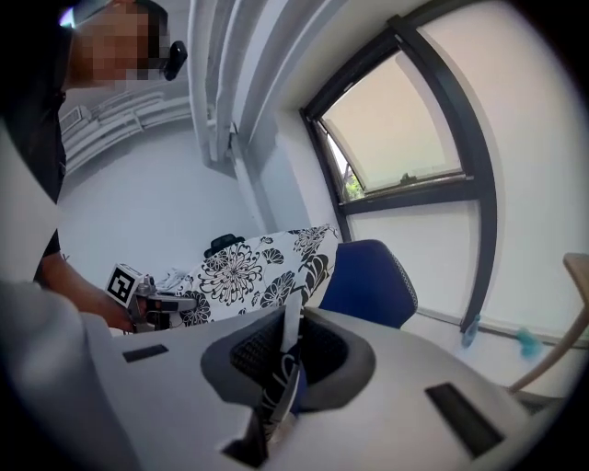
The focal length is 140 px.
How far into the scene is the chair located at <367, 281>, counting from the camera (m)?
0.409 m
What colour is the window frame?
Dark grey
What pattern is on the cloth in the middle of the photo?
It has a black floral pattern on a white background.
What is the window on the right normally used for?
It is used to let daylight and fresh air into the room.
